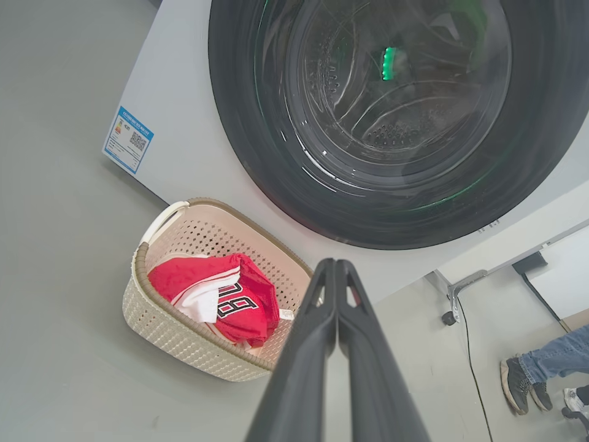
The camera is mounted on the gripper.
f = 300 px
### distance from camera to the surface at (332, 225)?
47 centimetres

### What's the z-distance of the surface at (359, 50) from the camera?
40 centimetres

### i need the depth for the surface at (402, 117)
42 centimetres

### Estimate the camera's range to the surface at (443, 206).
40 centimetres

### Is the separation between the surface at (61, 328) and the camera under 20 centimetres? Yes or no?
no

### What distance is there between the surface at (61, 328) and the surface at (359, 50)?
54 centimetres

